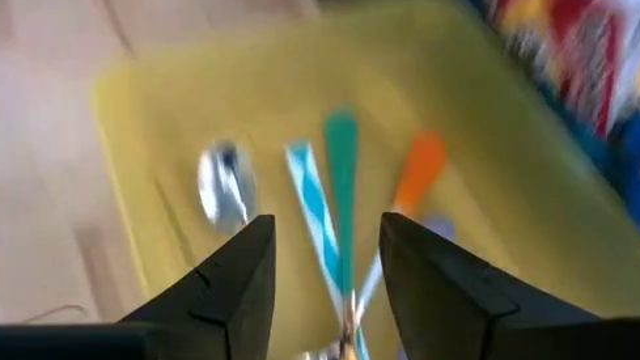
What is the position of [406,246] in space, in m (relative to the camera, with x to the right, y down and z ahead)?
(0.017, 0.013, 0.088)

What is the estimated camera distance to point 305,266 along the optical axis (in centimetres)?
21.5

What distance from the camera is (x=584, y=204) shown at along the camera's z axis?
0.636ft

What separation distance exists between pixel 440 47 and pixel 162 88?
15.4cm

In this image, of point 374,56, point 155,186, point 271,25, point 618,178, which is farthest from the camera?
point 271,25

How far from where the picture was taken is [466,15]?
0.22m

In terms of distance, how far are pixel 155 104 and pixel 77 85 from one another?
0.07 m

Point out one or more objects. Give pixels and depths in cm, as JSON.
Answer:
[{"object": "metal spoon", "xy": [223, 183], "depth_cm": 21.6}, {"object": "yellow tray", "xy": [153, 102], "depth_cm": 20.4}, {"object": "teal utensil", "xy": [340, 161], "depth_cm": 24.6}]

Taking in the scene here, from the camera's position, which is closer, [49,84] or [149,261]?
[149,261]

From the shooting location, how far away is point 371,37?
0.23m

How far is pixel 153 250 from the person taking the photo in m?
0.20

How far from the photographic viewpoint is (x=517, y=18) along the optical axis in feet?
0.64

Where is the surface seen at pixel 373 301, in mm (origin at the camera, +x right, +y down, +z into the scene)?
(26, 60, 214)

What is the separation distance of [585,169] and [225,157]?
0.545 ft

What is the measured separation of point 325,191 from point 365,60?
0.08m

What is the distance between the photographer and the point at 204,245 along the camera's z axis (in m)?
0.21

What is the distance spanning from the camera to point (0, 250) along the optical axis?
192mm

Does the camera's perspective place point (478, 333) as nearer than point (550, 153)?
Yes
